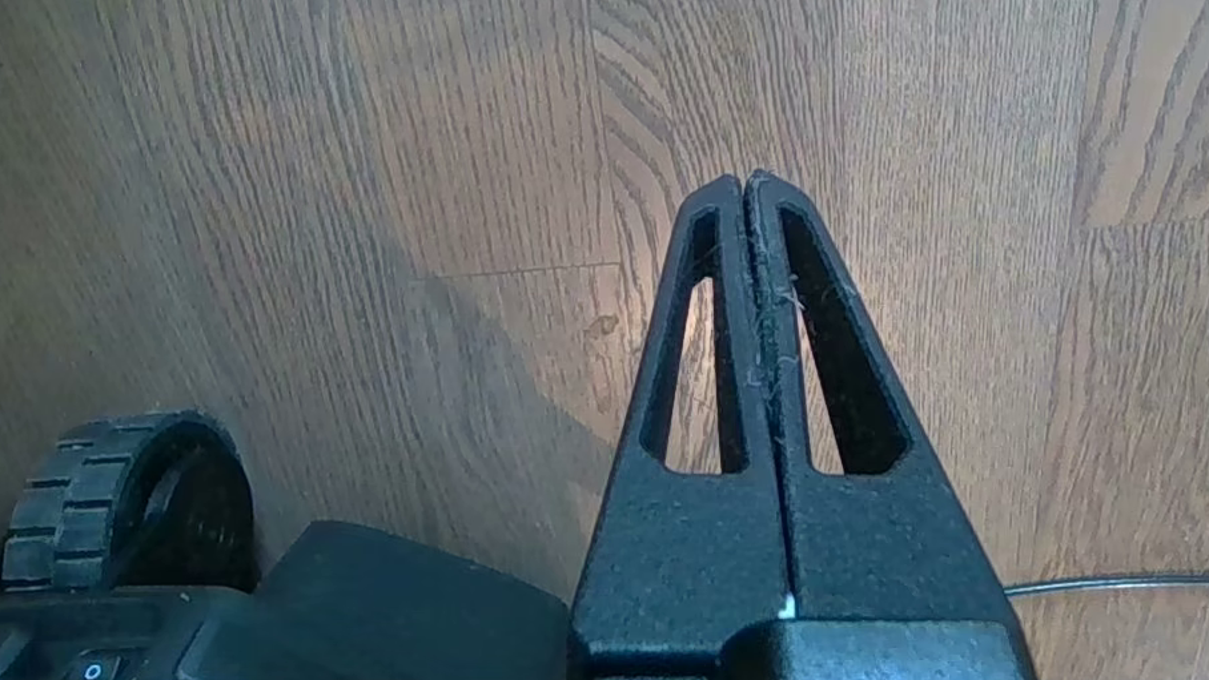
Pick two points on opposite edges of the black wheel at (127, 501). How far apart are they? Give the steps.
Real size ≈ 12.2 cm
Edge pixels: (17, 502), (250, 500)
Size in the image = √((250 − 17)² + (502 − 500)²) = 233 px
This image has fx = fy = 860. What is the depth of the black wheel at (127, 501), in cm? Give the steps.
Distance = focal length × real size / size in the image = 860 × 12.2 / 233 = 45.0 cm
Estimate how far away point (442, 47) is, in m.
0.44
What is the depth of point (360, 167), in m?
0.47
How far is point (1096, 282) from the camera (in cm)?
48.2
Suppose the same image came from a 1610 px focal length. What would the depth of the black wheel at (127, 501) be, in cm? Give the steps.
Distance = focal length × real size / size in the image = 1610 × 12.2 / 233 = 84.3 cm
